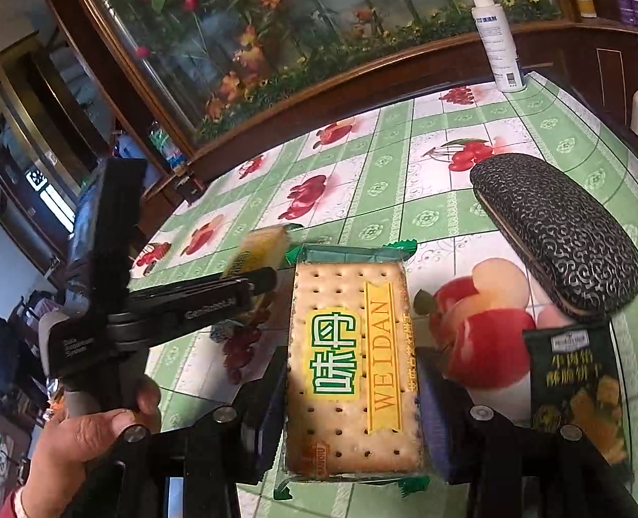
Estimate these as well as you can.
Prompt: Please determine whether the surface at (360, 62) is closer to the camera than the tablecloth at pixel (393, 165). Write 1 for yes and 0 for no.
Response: 0

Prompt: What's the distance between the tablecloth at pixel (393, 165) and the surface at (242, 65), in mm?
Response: My estimate is 1128 mm.

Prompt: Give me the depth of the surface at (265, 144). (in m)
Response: Close to 1.323 m.

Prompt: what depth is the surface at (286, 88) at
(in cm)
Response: Its depth is about 116.9 cm.

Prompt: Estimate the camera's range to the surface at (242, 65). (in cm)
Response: Roughly 111.4 cm from the viewpoint.

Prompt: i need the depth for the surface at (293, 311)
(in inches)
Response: The surface at (293, 311) sits about 4.7 in away.

